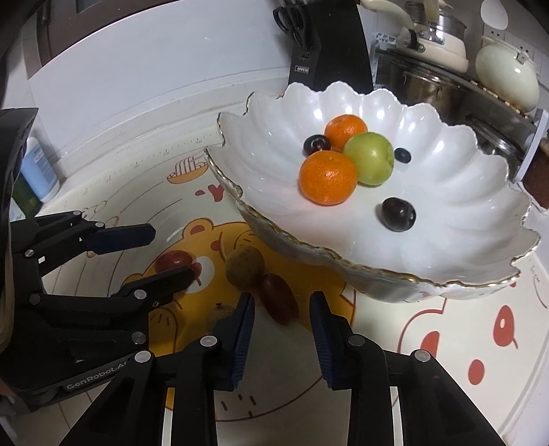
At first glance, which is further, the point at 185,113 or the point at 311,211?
the point at 185,113

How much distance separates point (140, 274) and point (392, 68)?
22.67 inches

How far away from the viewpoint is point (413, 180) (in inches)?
7.99

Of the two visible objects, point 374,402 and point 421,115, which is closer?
point 374,402

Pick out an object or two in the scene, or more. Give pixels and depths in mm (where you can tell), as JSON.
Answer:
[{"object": "rack", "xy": [434, 73]}, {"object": "green fruit", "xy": [369, 158], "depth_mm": 168}, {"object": "blue bottle", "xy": [39, 168]}, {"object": "white scalloped bowl", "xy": [460, 192], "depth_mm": 177}, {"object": "brown jar", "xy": [545, 171]}]

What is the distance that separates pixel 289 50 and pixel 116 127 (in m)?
0.37

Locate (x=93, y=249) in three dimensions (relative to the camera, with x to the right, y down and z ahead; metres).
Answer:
(-0.128, 0.016, 0.120)

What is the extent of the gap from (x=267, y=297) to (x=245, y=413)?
7.2cm

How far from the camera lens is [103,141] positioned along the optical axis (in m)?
0.32

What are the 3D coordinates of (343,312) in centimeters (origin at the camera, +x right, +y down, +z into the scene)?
(4.4, 5.6, 12.8)

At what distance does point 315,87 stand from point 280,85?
0.11 m

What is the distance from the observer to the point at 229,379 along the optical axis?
0.06m

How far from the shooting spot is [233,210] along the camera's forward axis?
195 mm

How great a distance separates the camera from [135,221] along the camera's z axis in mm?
197

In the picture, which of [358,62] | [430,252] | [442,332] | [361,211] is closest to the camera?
[442,332]

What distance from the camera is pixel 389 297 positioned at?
0.277 feet

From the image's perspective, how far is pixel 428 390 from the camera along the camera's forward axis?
0.04 meters

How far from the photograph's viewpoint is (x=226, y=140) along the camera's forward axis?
0.16 metres
